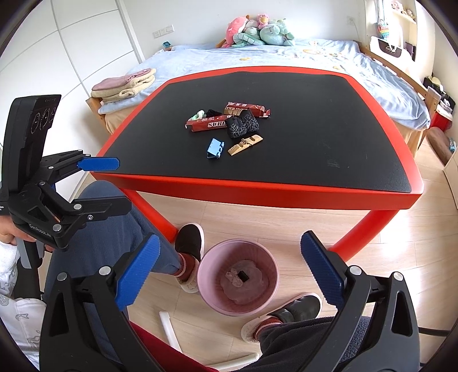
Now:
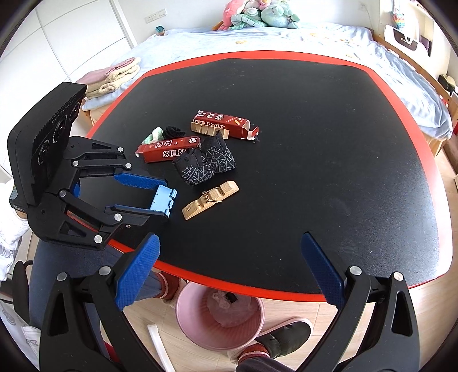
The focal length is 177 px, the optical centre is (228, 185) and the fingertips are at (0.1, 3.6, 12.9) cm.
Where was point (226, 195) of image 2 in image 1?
[256, 140]
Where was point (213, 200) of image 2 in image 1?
[248, 143]
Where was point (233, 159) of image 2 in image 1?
[258, 123]
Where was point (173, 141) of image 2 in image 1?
[215, 117]
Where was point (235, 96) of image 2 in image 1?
[251, 95]
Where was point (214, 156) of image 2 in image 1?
[247, 120]
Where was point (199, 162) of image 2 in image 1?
[239, 123]
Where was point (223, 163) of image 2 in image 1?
[252, 124]
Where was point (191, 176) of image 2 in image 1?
[235, 129]
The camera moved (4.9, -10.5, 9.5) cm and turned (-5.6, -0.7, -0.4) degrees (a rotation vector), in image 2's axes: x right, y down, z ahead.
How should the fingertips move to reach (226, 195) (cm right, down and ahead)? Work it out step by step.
Same point in image 1: (256, 140)
Lens distortion: small
With the camera's turn undone = (256, 140) rotated by (5.6, 0.7, 0.4) degrees = (259, 121)
Disparity in y = 121 - 195 = -74 px
Pixels from centre = 121 - 185 = -64 px
Depth = (focal length × move down - pixels from centre × move ahead) / disparity = (177 × (-10.5) - (-64) × 9.5) / (-74) = (-1858.5 - (-608)) / (-74) = -1250.5 / (-74) = 16.9 cm
Right of the camera = (x - centre x) × depth / focal length = (226 - 228) × 16.9 / 177 = -0.2 cm
Down from the camera = (y - centre y) × depth / focal length = (195 - 185) × 16.9 / 177 = 1.0 cm
From the fingertips = (right, down, depth) - fingertips = (-0.2, 1.0, 16.9) - (0.1, 3.6, 12.9) = (-0.3, -2.6, 4.0) cm
Would the fingertips close on that exact spot? no
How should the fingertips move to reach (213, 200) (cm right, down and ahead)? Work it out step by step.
Same point in image 1: (248, 143)
Lens distortion: small
With the camera's turn undone = (248, 143) rotated by (5.6, 0.7, 0.4) degrees = (251, 124)
Disparity in y = 124 - 200 = -76 px
Pixels from centre = 124 - 185 = -61 px
Depth = (focal length × move down - pixels from centre × move ahead) / disparity = (177 × (-10.5) - (-61) × 9.5) / (-76) = (-1858.5 - (-579.5)) / (-76) = -1279 / (-76) = 16.8 cm
Right of the camera = (x - centre x) × depth / focal length = (213 - 228) × 16.8 / 177 = -1.4 cm
Down from the camera = (y - centre y) × depth / focal length = (200 - 185) × 16.8 / 177 = 1.4 cm
From the fingertips = (right, down, depth) - fingertips = (-1.4, 1.4, 16.8) - (0.1, 3.6, 12.9) = (-1.5, -2.2, 3.9) cm
Would the fingertips close on that exact spot? no
